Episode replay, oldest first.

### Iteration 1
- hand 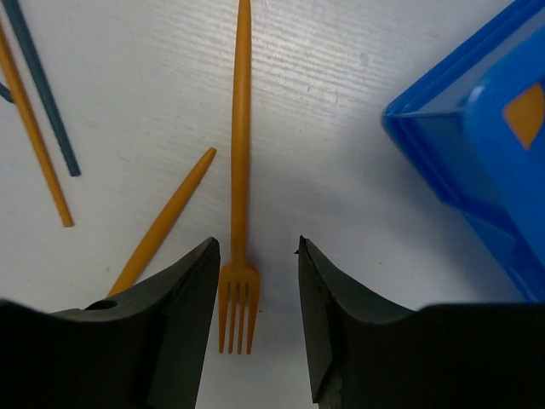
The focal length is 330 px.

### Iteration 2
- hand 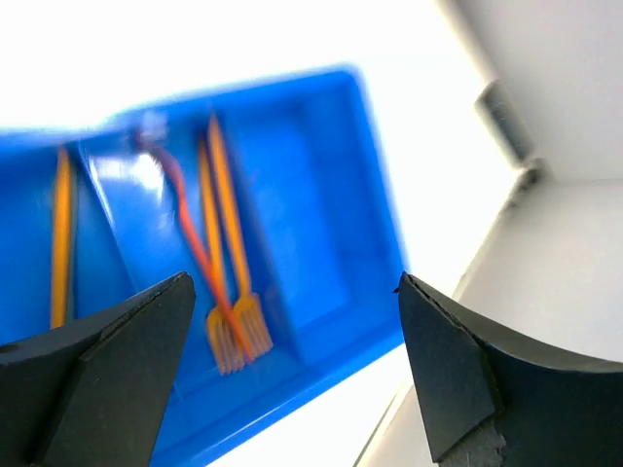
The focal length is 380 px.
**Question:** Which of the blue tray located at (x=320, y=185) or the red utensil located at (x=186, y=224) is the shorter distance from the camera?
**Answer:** red utensil

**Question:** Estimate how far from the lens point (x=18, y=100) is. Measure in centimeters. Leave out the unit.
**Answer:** 22.6

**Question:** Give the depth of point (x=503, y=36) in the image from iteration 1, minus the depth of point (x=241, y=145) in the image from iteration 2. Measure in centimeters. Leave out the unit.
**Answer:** -15.2

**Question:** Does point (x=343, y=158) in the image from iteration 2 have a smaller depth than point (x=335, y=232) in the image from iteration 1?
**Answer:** No.

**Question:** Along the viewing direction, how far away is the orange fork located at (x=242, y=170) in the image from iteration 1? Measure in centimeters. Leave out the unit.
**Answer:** 16.6

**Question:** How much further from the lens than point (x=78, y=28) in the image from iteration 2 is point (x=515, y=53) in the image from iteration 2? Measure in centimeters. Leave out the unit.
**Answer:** 16.8

